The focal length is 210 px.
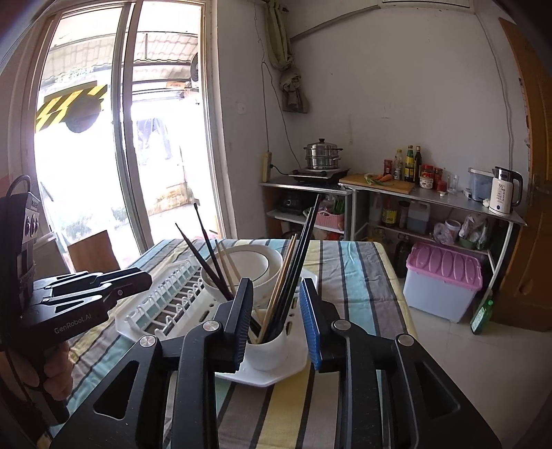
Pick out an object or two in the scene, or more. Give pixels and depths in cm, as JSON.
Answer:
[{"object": "white cup", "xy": [267, 349], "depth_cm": 23.3}]

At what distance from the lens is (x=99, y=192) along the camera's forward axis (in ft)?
3.059

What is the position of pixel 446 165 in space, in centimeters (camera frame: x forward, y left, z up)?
(104.0, -116.9, 45.0)

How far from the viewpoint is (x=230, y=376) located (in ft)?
0.770

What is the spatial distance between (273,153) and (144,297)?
1476 mm

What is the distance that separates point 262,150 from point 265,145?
0.182 ft

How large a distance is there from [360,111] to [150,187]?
7.921 feet

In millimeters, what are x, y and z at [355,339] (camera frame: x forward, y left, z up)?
(69, -31, -41)

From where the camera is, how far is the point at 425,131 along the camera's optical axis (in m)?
1.067

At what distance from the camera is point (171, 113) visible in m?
2.408

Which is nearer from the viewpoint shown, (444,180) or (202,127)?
(444,180)

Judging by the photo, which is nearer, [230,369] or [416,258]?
[230,369]

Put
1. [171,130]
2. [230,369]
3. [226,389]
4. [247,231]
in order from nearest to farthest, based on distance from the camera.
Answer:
[230,369] → [226,389] → [247,231] → [171,130]

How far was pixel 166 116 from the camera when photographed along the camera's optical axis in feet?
7.724

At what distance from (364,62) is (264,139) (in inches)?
41.18

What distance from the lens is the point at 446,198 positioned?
0.894 m

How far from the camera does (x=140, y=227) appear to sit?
1138 millimetres

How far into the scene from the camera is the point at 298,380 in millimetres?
239
